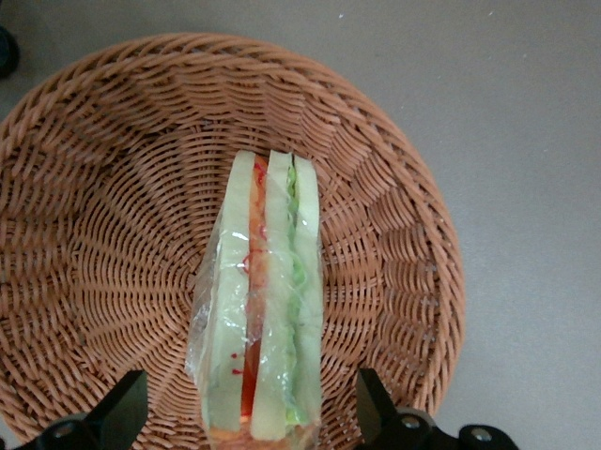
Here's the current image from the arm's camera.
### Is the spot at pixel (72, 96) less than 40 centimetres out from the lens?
yes

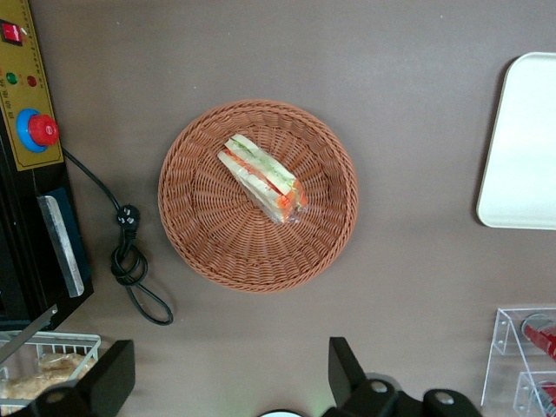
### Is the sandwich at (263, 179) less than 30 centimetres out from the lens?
no

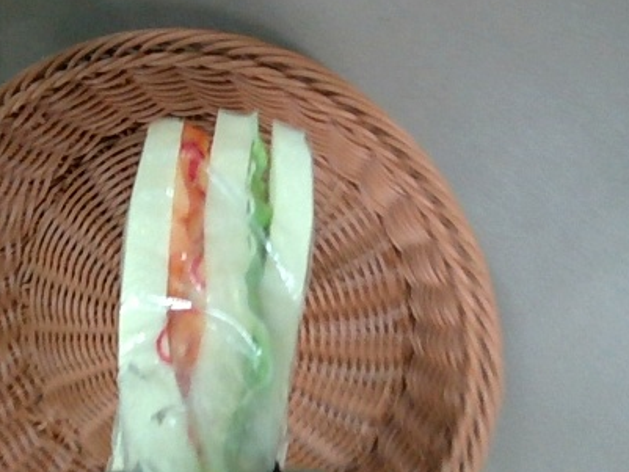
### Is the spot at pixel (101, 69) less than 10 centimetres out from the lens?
no

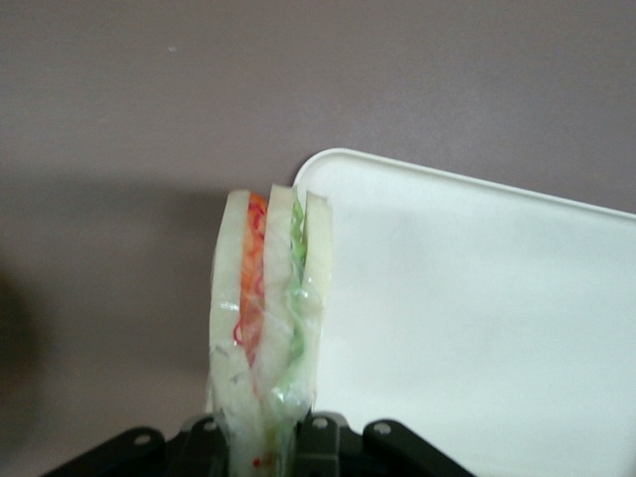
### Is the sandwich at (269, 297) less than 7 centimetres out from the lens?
no

